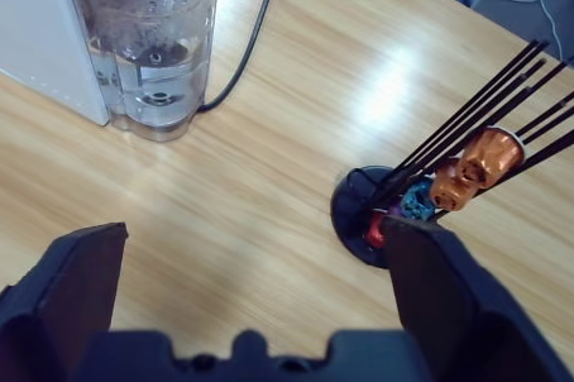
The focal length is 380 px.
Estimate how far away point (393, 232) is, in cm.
11.4
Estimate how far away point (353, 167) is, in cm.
39.9
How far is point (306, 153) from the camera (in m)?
0.39
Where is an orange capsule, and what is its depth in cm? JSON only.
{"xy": [494, 152], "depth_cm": 22.1}
